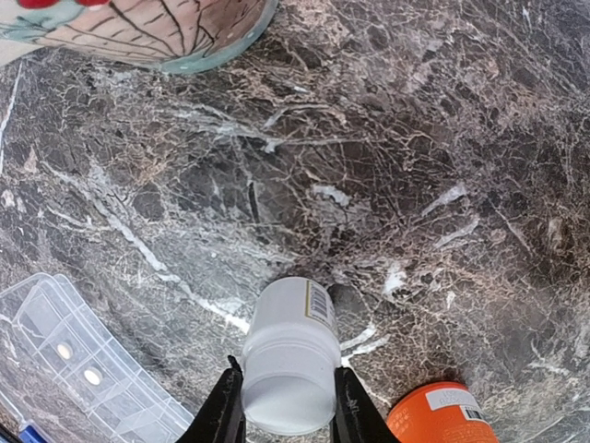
In this image, the depth of the point at x=308, y=141 is roughly 12.1 centimeters.
From where the picture was taken, the point at x=251, y=333 is about 10.1 centimeters away.
Along the viewing axis, the point at x=181, y=373 lies beyond the point at x=483, y=347 by 2.0 centimeters.
The range from the camera to the point at x=504, y=204 is 11.8 centimeters.
